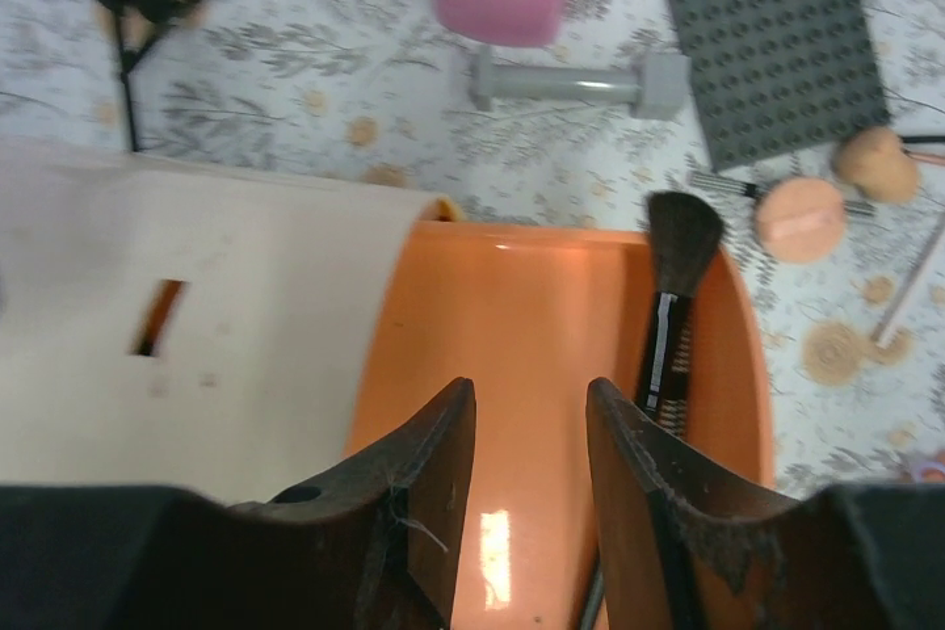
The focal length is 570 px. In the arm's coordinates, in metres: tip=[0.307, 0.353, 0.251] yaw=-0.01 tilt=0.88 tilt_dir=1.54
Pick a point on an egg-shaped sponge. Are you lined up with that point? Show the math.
Egg-shaped sponge: at (877, 163)
Where the gripper would land if lowered straight down: (528, 369)
Offset right in the image ≈ 0.225 m
Offset up in the image ≈ 0.118 m
Image right, in the arm's axes = (cos(yaw), sin(yaw)) = (cos(-0.01), sin(-0.01)) = (1.000, -0.010)
Image up, in the arm's axes = (-sin(yaw), cos(yaw)) = (0.010, 1.000)
Move = offset right × image right + offset up × image up = 0.225 × (1.000, -0.010) + 0.118 × (0.010, 1.000) = (0.226, 0.116) m
New position = tip + move = (0.307, 0.353) + (0.226, 0.116) = (0.533, 0.469) m
Distance to move = √(0.226² + 0.116²) = 0.254 m
Lined up (within 0.02 m)? 0.254 ≥ 0.02, so no
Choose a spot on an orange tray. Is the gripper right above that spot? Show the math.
Orange tray: at (498, 315)
Where the gripper would land if lowered straight down: (528, 369)
Offset right in the image ≈ -0.011 m
Offset up in the image ≈ 0.021 m
Image right, in the arm's axes = (cos(yaw), sin(yaw)) = (cos(-0.01), sin(-0.01)) = (1.000, -0.010)
Image up, in the arm's axes = (-sin(yaw), cos(yaw)) = (0.010, 1.000)
Move = offset right × image right + offset up × image up = -0.011 × (1.000, -0.010) + 0.021 × (0.010, 1.000) = (-0.011, 0.021) m
New position = tip + move = (0.307, 0.353) + (-0.011, 0.021) = (0.296, 0.374) m
Distance to move = √((-0.011)² + 0.021²) = 0.024 m
Lined up (within 0.02 m)? 0.024 ≥ 0.02, so no
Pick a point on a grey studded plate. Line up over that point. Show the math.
Grey studded plate: at (775, 72)
Where the gripper would land if lowered straight down: (528, 369)
Offset right in the image ≈ 0.169 m
Offset up in the image ≈ 0.186 m
Image right, in the arm's axes = (cos(yaw), sin(yaw)) = (cos(-0.01), sin(-0.01)) = (1.000, -0.010)
Image up, in the arm's axes = (-sin(yaw), cos(yaw)) = (0.010, 1.000)
Move = offset right × image right + offset up × image up = 0.169 × (1.000, -0.010) + 0.186 × (0.010, 1.000) = (0.171, 0.184) m
New position = tip + move = (0.307, 0.353) + (0.171, 0.184) = (0.478, 0.537) m
Distance to move = √(0.171² + 0.184²) = 0.251 m
Lined up before moving (within 0.02 m)? 0.251 ≥ 0.02, so no
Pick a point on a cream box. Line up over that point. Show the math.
Cream box: at (234, 302)
Where the gripper would land if lowered straight down: (528, 369)
Offset right in the image ≈ -0.078 m
Offset up in the image ≈ 0.024 m
Image right, in the arm's axes = (cos(yaw), sin(yaw)) = (cos(-0.01), sin(-0.01)) = (1.000, -0.010)
Image up, in the arm's axes = (-sin(yaw), cos(yaw)) = (0.010, 1.000)
Move = offset right × image right + offset up × image up = -0.078 × (1.000, -0.010) + 0.024 × (0.010, 1.000) = (-0.078, 0.025) m
New position = tip + move = (0.307, 0.353) + (-0.078, 0.025) = (0.229, 0.378) m
Distance to move = √((-0.078)² + 0.025²) = 0.082 m
Lined up before moving (within 0.02 m)? 0.082 ≥ 0.02, so no
